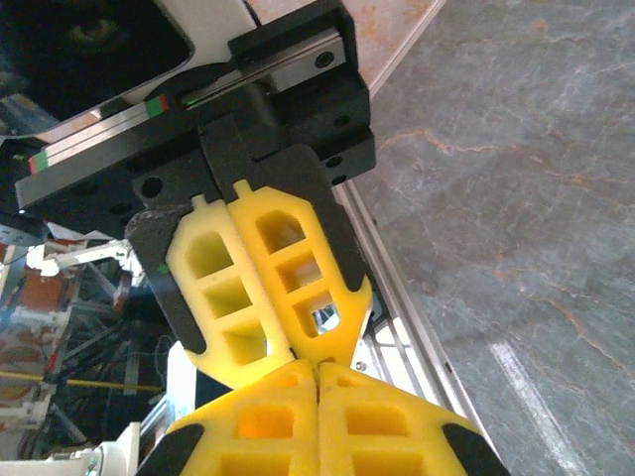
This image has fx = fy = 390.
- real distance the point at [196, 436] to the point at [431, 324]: 0.36 m
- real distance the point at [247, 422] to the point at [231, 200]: 0.05 m
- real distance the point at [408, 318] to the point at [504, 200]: 0.16 m
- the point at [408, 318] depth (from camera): 0.42 m
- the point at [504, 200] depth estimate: 0.37 m
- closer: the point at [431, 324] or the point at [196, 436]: The point at [196, 436]
